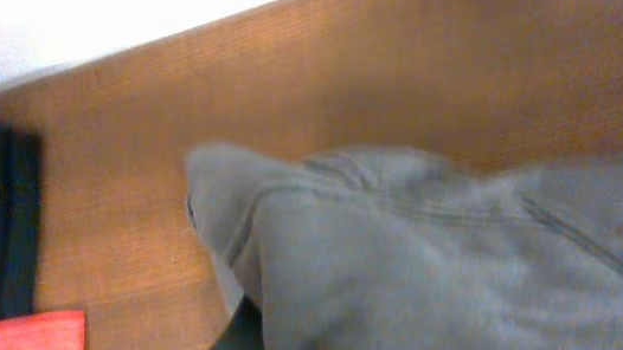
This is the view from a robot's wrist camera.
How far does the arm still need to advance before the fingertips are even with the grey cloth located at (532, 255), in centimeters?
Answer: 7.1cm.
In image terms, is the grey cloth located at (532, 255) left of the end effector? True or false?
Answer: False.
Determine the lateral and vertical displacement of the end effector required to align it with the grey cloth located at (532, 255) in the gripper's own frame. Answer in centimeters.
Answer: 11.8cm to the right / 6.1cm down.
